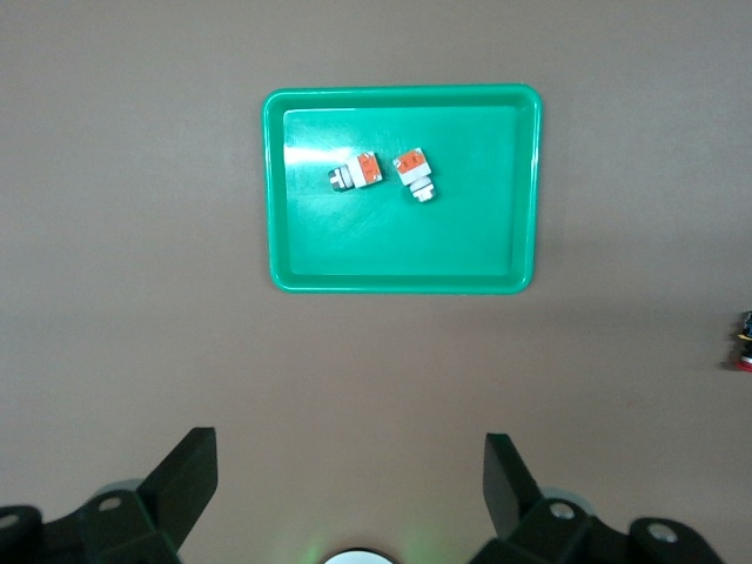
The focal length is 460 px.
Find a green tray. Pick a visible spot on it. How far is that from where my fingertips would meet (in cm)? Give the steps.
Where the fingertips would meet: at (351, 459), depth ~ 16.4 cm
Green tray: at (361, 240), depth ~ 60.2 cm
Ahead = object depth - fingertip depth = 60.2 - 16.4 = 43.8 cm
Right of the fingertips ~ -1.4 cm
Down from the fingertips ~ -12.4 cm
Total distance = sqrt(ahead**2 + right**2 + down**2) = sqrt(43.8**2 + (-1.4)**2 + (-12.4)**2) = 45.5 cm
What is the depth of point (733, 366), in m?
0.612
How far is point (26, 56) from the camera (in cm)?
57.5
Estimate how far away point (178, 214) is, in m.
0.608
